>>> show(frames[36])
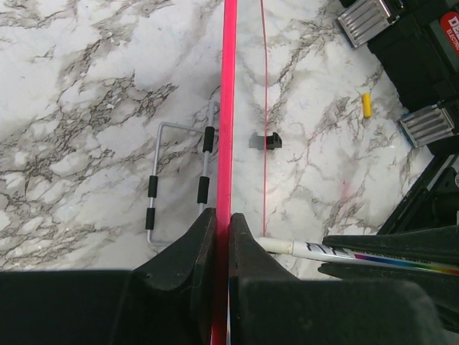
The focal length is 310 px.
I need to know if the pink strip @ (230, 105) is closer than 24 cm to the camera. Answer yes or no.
yes
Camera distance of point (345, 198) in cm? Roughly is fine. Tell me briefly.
Depth: 51 cm.
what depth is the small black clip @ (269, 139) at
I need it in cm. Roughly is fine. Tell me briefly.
It's roughly 44 cm from the lens.
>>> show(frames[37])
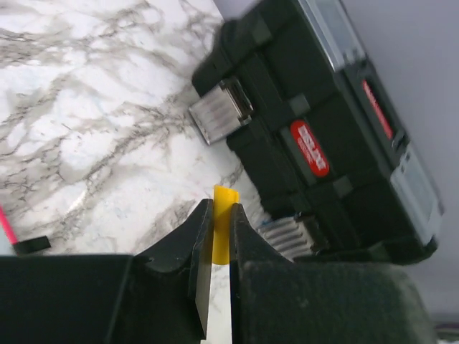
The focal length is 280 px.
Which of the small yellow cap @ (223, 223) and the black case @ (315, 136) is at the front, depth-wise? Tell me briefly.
The small yellow cap, it seems.
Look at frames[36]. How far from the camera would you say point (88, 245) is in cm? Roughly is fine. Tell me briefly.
I'd estimate 35 cm.
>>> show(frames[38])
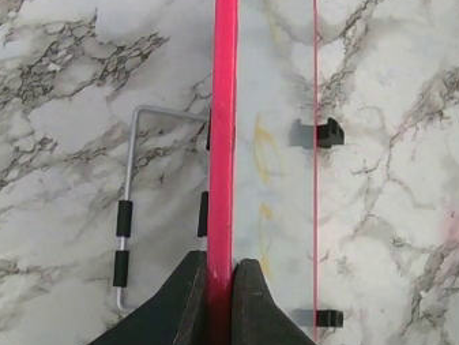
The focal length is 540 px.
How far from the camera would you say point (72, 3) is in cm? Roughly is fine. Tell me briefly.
Depth: 41 cm.
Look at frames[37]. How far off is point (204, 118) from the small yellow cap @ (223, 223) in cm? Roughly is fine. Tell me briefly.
Looks like 34 cm.
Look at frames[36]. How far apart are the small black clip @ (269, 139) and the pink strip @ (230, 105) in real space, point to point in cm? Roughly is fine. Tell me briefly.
approx 31 cm
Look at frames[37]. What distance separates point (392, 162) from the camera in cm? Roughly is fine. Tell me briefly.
Its depth is about 36 cm.
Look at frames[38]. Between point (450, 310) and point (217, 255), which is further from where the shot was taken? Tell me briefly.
The farther one is point (450, 310).
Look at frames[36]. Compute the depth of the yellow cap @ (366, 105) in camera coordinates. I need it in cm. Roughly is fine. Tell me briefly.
Close to 55 cm.
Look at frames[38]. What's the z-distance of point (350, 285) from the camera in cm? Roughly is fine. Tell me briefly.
44 cm, roughly.
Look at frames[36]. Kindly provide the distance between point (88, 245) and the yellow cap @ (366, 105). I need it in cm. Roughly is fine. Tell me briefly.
It's about 49 cm.
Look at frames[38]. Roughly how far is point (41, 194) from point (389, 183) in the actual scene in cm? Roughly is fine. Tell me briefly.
roughly 29 cm
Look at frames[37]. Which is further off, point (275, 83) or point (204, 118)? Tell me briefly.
That would be point (204, 118).
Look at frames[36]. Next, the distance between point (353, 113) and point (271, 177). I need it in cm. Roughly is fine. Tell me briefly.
About 21 cm apart.
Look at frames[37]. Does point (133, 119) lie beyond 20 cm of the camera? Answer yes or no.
yes
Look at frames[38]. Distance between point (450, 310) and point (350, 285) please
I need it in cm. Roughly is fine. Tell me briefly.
About 11 cm apart.
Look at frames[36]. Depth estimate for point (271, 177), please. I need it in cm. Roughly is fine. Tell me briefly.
Point (271, 177) sits about 46 cm away.
